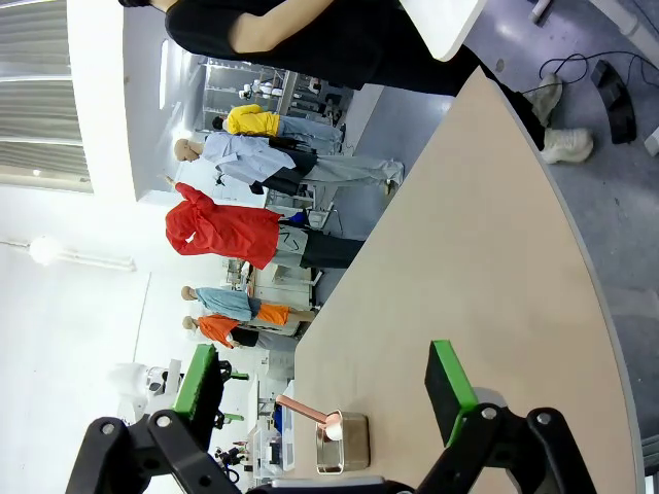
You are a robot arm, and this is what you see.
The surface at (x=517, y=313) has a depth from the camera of 35.4 cm.
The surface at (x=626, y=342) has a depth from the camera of 87.4 cm.
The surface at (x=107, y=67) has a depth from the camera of 285.3 cm.
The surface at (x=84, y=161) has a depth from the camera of 417.1 cm.
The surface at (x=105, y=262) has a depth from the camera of 504.7 cm.
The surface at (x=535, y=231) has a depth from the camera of 34.4 cm.
